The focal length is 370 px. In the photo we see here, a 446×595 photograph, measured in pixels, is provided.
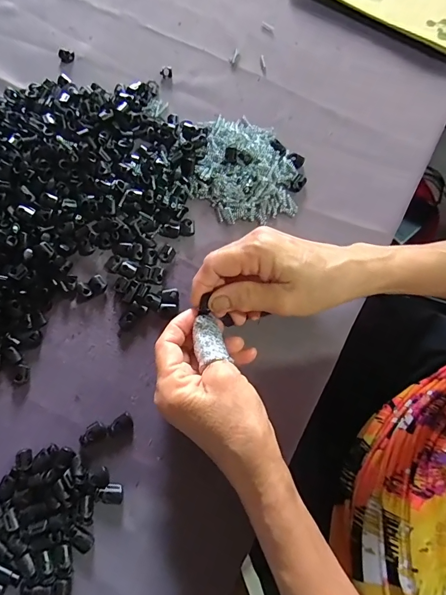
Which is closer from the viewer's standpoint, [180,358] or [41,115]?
[180,358]

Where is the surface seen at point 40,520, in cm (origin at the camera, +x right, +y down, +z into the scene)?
(-13.5, 16.2, 27.1)

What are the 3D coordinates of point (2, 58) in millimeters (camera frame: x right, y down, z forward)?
(-237, -257, 359)

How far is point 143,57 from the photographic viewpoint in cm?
36.9

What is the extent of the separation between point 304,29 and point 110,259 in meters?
0.327

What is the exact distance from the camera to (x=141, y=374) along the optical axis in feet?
1.004

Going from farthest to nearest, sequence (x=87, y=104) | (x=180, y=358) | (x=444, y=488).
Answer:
1. (x=87, y=104)
2. (x=444, y=488)
3. (x=180, y=358)

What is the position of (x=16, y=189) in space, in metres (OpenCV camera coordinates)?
(-0.176, -0.093, 0.294)

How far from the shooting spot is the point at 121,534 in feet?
0.914

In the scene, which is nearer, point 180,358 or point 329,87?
point 180,358

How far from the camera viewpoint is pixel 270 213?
33.9 cm

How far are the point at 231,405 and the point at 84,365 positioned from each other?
0.138 meters

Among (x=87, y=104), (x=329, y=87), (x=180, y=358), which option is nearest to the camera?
(x=180, y=358)

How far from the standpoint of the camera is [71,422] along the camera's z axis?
0.292 meters

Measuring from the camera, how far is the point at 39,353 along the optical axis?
30.0 cm

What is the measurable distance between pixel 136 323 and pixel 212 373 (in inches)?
3.70

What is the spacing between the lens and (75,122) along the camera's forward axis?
0.317m

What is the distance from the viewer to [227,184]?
334 mm

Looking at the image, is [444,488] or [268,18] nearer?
[444,488]

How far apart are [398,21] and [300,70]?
0.387 feet

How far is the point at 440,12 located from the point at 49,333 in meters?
0.505

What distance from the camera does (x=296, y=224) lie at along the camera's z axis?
34.3 centimetres

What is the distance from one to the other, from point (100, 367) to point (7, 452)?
0.093 m
